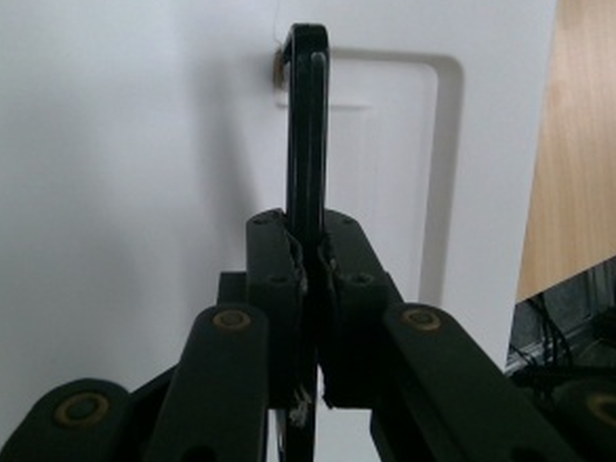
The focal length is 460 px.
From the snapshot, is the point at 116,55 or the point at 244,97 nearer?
the point at 116,55

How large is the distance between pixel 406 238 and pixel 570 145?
13.1 centimetres

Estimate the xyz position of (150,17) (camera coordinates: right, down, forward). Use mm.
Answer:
(-68, -92, 190)

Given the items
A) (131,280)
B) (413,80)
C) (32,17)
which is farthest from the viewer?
(413,80)

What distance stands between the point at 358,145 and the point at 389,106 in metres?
0.027

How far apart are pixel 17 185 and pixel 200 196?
0.262 feet

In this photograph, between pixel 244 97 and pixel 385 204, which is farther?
pixel 385 204

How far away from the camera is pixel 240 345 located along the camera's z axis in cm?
6.6

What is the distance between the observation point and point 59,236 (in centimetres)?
19.6

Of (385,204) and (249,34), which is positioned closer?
(249,34)

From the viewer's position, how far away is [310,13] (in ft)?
0.695

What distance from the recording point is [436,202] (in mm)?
264

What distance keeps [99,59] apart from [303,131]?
140 millimetres

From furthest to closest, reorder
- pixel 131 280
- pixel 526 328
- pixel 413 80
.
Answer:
pixel 526 328 > pixel 413 80 > pixel 131 280

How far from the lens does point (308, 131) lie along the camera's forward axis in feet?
0.304

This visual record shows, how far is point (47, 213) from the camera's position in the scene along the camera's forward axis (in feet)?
0.632

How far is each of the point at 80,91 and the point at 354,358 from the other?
17.1cm

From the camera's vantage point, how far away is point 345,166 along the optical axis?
0.241 meters

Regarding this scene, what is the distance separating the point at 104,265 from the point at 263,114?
0.104 m

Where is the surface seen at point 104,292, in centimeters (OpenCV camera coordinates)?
(-9.7, 2.9, 20.8)

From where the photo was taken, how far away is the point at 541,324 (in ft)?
4.034

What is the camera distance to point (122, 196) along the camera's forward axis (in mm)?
202

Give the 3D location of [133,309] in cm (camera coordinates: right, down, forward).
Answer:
(-8.5, 3.8, 21.4)
